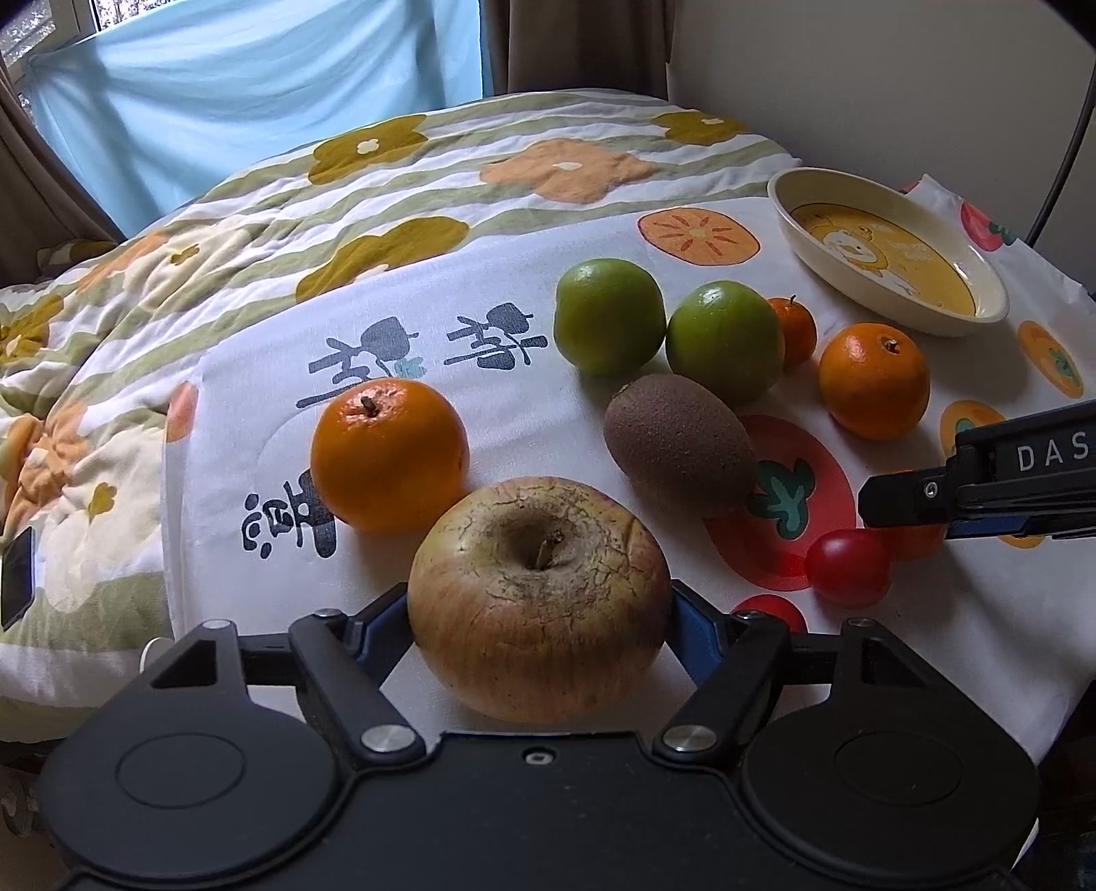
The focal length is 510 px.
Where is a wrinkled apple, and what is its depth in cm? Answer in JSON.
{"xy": [540, 598], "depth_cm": 11.1}
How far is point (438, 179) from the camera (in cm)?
75.8
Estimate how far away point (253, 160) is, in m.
1.074
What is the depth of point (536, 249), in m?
0.305
